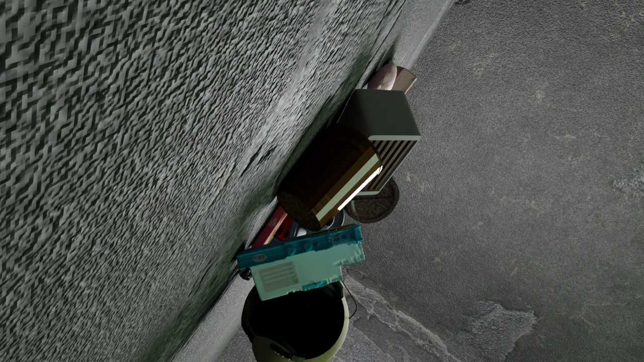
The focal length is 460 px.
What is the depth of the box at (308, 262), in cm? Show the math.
Opposite edges: (238, 268), (362, 237)
True span ~ 24.4 cm
Apparent span = sqrt((362 - 238)**2 + (268 - 237)**2) = 128 px
Distance from the camera = focal length * true span / apparent span = 460 * 24.4 / 128 = 87.7 cm
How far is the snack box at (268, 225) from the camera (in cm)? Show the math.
Opposite edges: (280, 206), (252, 247)
True span ~ 10.4 cm
Apparent span = sqrt((280 - 252)**2 + (247 - 206)**2) = 50 px
Distance from the camera = focal length * true span / apparent span = 460 * 10.4 / 50 = 95.7 cm
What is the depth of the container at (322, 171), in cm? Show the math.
Opposite edges: (288, 215), (366, 138)
True span ~ 20.1 cm
Apparent span = sqrt((366 - 288)**2 + (215 - 138)**2) = 110 px
Distance from the camera = focal length * true span / apparent span = 460 * 20.1 / 110 = 84.1 cm
